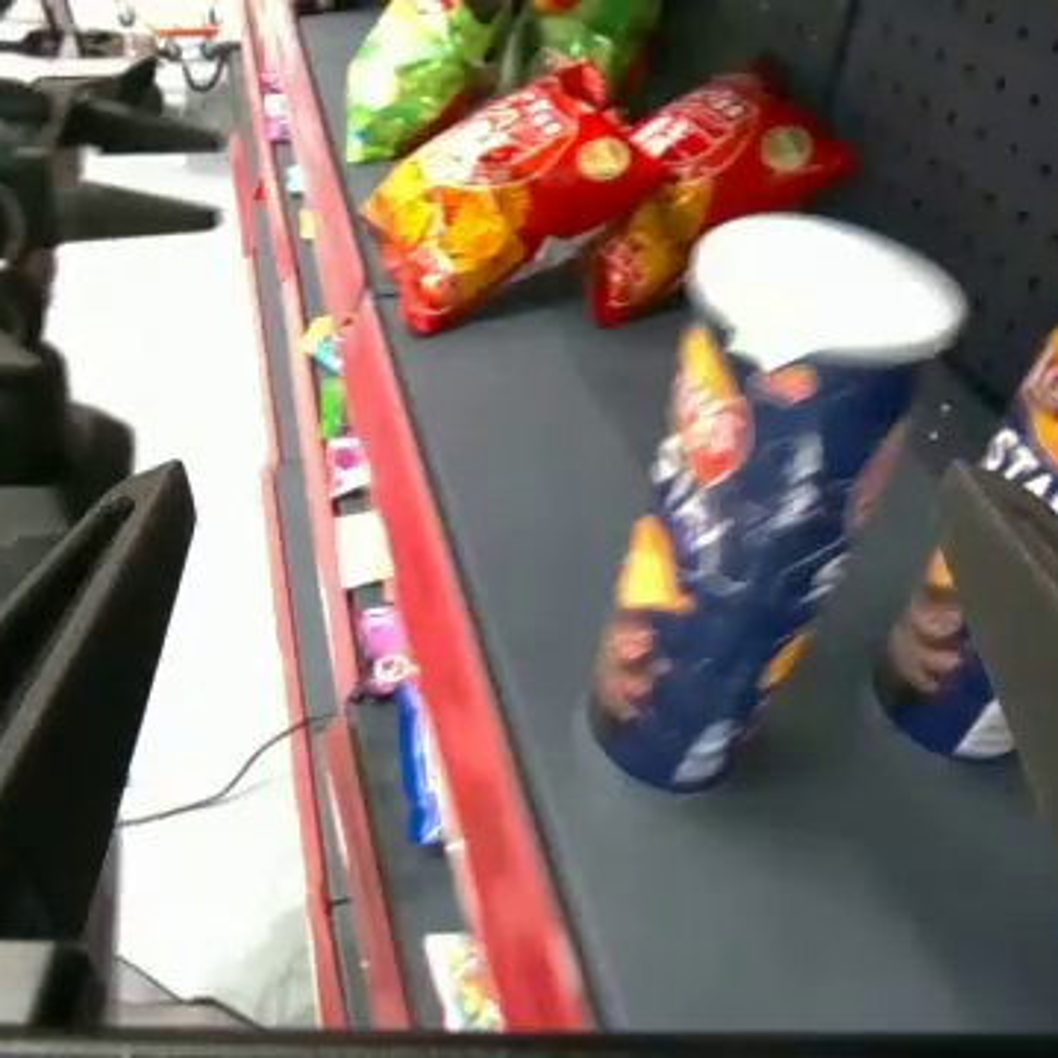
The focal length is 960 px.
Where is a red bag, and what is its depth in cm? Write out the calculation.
Position in the image: (753, 157)
Endpoints: (592, 250), (799, 112)
Size in the image = √((799 − 592)² + (250 − 112)²) = 249 px
Actual size ≈ 16.9 cm
Distance = focal length × actual size / size in the image = 960 × 16.9 / 249 = 65.2 cm
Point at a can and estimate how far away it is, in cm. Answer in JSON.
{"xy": [830, 310], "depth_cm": 24.0}
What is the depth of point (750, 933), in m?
0.332
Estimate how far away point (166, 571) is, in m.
0.117
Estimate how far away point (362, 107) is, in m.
0.799
